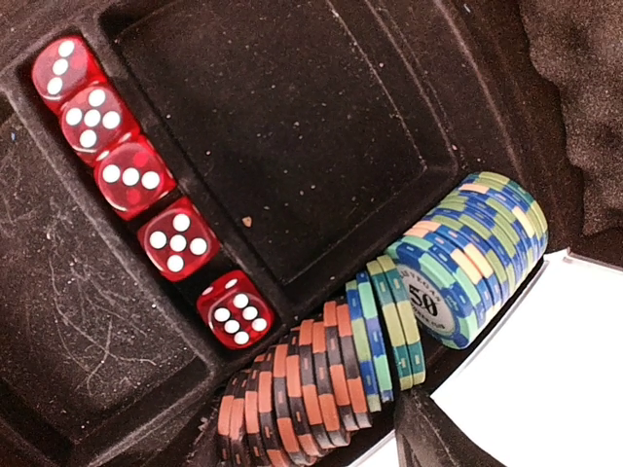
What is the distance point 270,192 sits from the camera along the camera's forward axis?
0.323 feet

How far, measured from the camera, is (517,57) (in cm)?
8.2

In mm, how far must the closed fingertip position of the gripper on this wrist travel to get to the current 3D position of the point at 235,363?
29

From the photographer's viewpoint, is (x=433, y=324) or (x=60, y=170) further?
(x=433, y=324)

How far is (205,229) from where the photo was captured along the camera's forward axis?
8.0 cm

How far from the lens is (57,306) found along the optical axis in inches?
3.19

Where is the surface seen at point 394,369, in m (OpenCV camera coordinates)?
(0.021, 0.035, 0.078)

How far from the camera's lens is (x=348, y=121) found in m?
0.10

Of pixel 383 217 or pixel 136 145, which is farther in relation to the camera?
pixel 383 217

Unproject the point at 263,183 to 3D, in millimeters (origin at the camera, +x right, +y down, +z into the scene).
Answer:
(-15, -14, 98)

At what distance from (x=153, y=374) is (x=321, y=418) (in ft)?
0.20

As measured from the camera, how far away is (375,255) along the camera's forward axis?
0.10 metres

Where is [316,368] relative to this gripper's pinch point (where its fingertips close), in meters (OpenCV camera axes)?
(-0.001, -0.020, -0.020)

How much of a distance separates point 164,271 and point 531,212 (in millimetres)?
109

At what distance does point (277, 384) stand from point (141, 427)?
0.159ft

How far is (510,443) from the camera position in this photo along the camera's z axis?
0.448ft

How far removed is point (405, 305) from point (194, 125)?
75mm

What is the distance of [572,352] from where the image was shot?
124 mm

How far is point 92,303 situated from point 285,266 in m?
0.06

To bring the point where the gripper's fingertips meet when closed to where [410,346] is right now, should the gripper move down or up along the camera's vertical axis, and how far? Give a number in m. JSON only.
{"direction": "up", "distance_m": 0.025}

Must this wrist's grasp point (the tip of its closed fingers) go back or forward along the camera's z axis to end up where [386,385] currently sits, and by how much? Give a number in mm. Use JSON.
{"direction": "back", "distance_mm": 22}

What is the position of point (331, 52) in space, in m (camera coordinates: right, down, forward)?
(0.006, -0.059, 0.097)

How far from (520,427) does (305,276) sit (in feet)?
0.50

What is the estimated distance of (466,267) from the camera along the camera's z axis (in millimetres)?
85
